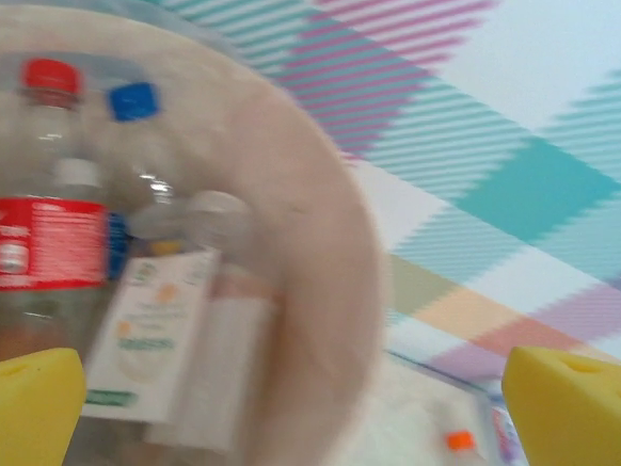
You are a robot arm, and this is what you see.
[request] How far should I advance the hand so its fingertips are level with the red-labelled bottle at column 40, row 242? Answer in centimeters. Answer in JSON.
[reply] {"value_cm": 11.1}
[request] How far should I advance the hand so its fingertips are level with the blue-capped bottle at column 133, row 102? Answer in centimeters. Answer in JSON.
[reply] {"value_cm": 19.4}
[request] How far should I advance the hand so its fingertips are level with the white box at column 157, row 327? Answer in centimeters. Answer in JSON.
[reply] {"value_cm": 9.5}
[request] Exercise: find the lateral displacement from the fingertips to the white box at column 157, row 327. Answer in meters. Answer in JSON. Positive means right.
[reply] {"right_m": -0.067}
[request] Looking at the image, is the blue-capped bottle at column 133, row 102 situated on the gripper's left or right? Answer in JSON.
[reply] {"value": "left"}
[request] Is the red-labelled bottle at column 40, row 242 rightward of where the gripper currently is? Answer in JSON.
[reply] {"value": false}
